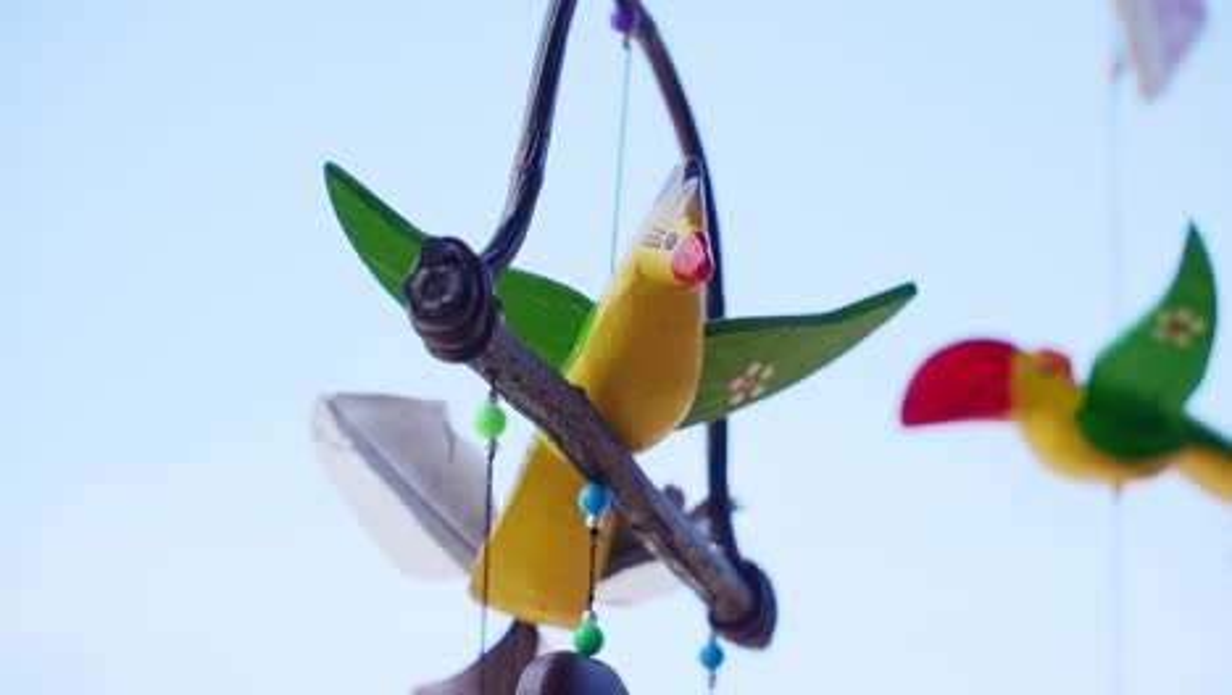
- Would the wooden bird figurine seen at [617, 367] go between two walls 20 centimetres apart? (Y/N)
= Y
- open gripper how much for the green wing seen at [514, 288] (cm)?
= 3.1
